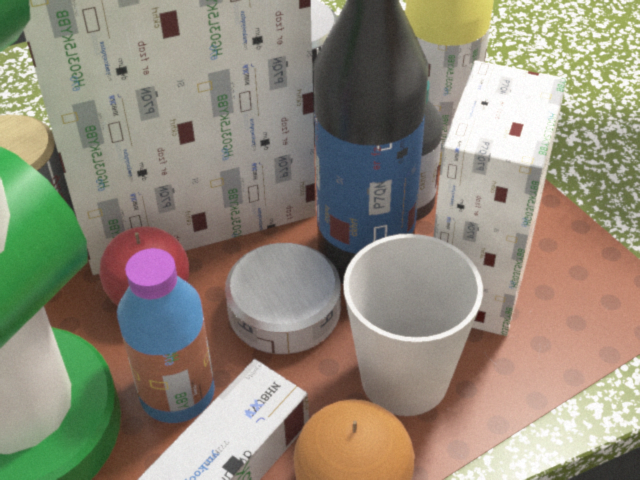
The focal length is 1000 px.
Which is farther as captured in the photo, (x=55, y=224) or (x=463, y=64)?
(x=463, y=64)

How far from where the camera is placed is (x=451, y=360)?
0.653m

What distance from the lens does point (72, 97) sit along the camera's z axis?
66.2cm

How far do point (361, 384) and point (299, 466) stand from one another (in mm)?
112

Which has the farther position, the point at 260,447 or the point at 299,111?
the point at 299,111

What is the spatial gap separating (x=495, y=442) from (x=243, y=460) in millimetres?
176

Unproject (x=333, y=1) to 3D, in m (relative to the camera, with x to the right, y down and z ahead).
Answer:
(0.014, -0.246, 1.033)

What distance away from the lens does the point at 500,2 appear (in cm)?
102.8

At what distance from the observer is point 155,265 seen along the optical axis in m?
0.616

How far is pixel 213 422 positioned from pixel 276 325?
0.299ft

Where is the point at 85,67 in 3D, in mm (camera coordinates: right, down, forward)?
(-152, -111, 648)

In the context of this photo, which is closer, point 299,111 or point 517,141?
point 517,141

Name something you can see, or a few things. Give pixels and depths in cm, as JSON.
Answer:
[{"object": "can", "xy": [283, 298], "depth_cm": 72.6}, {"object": "bottle", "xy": [165, 339], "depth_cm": 62.8}]

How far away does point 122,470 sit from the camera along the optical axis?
67.4cm

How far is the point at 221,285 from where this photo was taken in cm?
78.0

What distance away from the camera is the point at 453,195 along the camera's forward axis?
656mm

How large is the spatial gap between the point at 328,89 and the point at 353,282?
12.7 cm

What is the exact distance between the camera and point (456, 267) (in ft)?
2.187
